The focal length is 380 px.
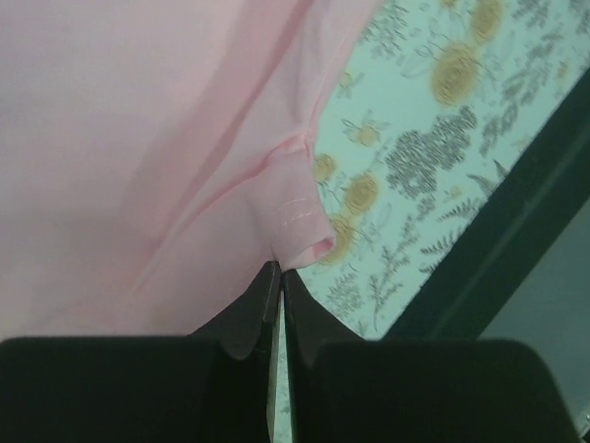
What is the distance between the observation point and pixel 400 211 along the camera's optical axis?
30.0 centimetres

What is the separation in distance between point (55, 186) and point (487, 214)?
333 mm

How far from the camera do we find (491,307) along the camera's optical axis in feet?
1.31

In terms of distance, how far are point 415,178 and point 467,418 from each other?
0.28 metres

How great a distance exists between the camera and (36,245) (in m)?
0.20

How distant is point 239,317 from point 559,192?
391mm

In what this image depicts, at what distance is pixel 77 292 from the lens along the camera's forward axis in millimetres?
224

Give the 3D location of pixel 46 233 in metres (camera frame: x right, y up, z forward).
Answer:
(-0.138, -0.006, 0.205)

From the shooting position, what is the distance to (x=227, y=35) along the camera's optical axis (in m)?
0.20

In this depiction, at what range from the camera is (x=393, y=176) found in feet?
0.93

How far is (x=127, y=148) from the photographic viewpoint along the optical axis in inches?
8.07

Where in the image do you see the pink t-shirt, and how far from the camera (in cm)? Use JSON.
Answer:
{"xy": [126, 135], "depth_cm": 20.2}

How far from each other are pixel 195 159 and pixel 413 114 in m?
0.15

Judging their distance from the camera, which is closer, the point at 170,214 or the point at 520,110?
the point at 170,214

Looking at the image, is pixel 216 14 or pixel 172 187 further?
pixel 172 187

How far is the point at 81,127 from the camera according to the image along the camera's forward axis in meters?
0.19

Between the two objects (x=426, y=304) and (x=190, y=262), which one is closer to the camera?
(x=190, y=262)

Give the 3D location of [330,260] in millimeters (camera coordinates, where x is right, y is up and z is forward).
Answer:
(27, -30, 291)
